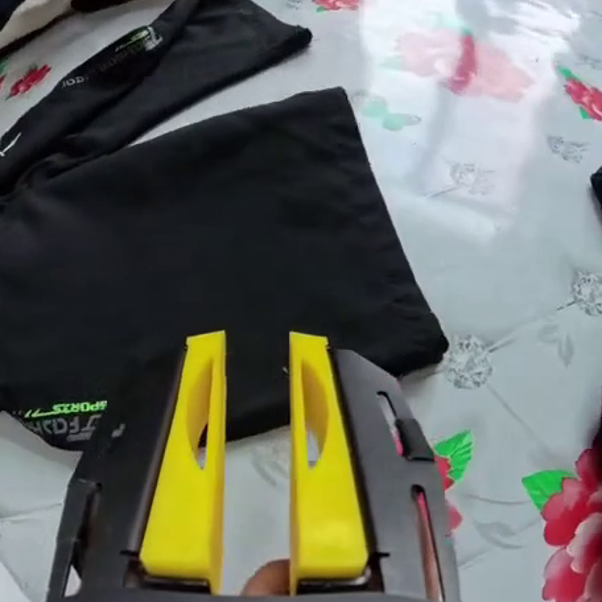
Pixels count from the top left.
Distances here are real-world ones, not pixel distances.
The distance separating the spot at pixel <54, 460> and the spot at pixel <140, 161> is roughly 281 mm.
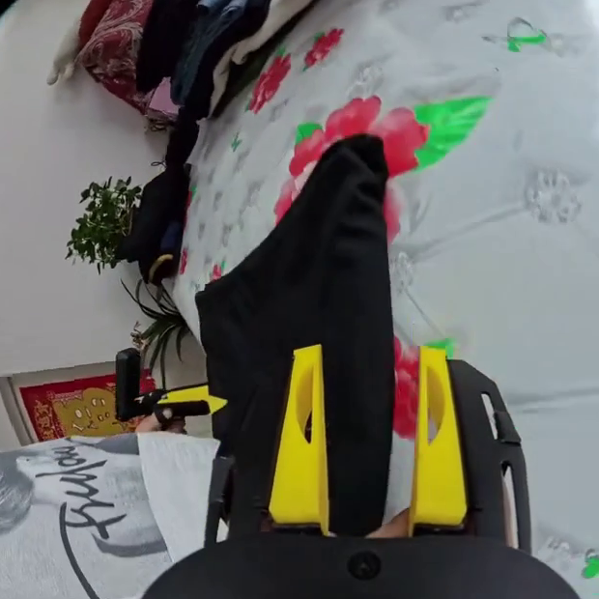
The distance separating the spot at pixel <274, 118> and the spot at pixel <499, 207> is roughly 460 mm.
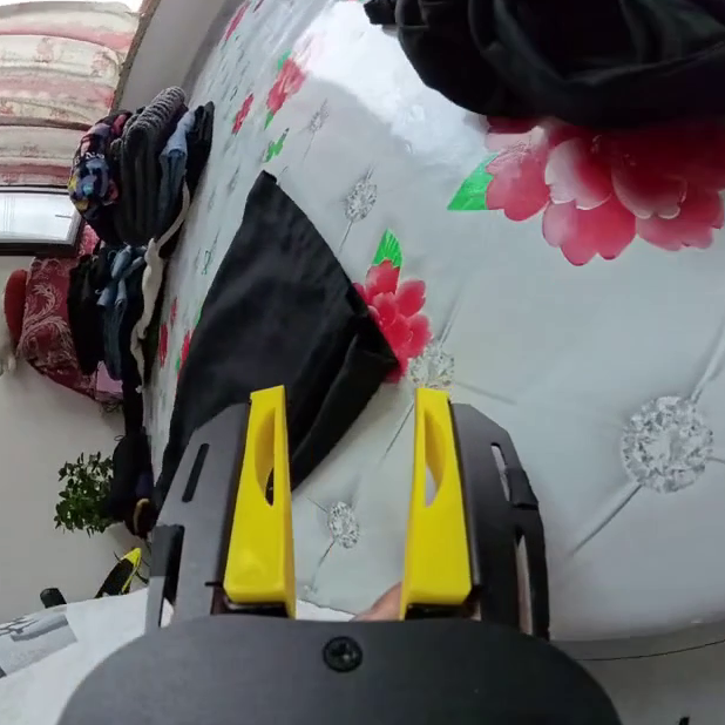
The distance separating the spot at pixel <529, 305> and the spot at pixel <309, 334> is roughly 200 mm.
